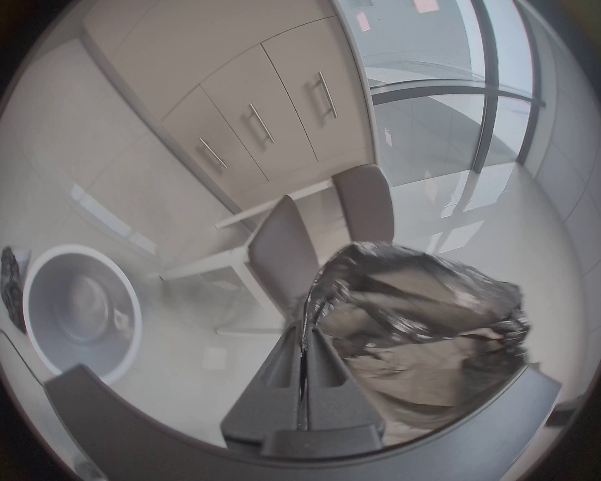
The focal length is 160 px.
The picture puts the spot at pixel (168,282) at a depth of 47 cm.
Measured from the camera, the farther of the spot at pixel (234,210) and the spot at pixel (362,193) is the spot at pixel (234,210).
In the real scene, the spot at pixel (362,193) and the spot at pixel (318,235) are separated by 49 cm, point to point.
